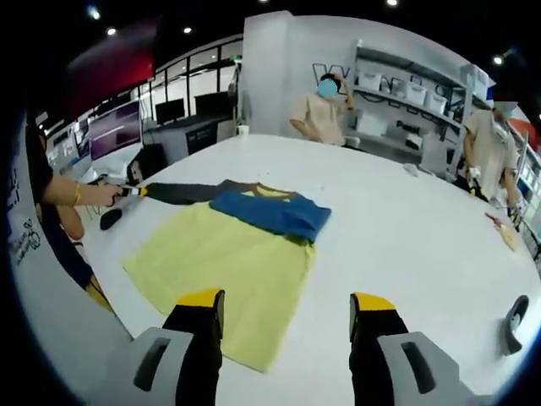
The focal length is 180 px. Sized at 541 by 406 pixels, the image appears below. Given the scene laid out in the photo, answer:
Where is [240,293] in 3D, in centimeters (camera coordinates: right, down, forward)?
(-6.5, 13.7, 27.1)

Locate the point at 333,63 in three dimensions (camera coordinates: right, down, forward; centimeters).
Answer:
(78.4, -216.1, 185.9)

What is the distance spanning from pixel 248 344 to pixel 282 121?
273.9 centimetres

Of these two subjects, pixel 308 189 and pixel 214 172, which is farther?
pixel 214 172

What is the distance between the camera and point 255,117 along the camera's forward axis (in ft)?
8.168

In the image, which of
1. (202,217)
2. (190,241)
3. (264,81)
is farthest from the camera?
(264,81)

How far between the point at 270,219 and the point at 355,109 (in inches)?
95.97

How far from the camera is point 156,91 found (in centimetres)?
329.5

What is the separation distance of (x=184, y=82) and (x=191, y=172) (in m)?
4.308

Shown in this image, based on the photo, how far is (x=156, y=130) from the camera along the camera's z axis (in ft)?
6.614

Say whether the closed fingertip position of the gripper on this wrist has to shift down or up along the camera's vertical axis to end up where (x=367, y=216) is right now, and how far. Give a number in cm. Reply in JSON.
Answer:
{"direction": "up", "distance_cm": 4.1}

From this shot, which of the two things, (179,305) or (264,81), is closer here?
(179,305)

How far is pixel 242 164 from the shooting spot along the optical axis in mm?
714

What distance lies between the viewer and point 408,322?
207 mm

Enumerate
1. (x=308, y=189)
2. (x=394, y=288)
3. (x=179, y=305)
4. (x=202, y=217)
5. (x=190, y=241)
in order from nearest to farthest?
1. (x=179, y=305)
2. (x=394, y=288)
3. (x=190, y=241)
4. (x=202, y=217)
5. (x=308, y=189)

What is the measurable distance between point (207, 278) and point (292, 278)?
0.154 metres

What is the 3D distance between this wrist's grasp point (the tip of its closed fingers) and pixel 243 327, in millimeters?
164

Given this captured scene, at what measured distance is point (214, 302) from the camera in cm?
8.6

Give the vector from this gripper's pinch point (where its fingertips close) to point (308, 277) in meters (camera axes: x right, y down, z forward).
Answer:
(0.041, 0.065, 0.175)

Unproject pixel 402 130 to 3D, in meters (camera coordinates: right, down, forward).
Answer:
(1.817, -1.185, 1.988)

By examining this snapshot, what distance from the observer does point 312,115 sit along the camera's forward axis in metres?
1.484

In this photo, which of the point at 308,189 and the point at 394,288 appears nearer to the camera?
the point at 394,288

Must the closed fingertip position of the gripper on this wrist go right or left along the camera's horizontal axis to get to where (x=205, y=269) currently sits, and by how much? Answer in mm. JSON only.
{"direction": "left", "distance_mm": 149}

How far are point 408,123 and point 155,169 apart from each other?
3988 millimetres

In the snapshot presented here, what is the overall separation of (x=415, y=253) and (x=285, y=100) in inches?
103.53

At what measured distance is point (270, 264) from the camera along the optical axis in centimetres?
32.2

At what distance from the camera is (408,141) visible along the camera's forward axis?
1.747 meters
